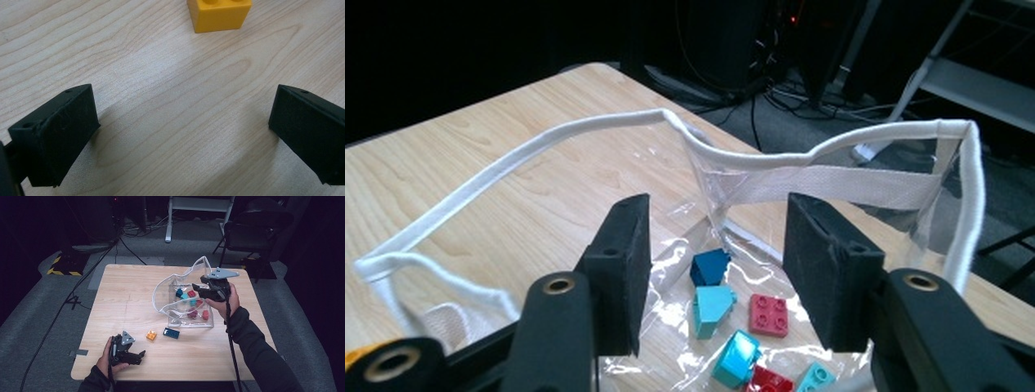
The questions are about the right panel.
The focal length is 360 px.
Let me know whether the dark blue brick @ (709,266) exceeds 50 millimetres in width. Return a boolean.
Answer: false
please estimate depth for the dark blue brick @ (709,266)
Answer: 308 millimetres
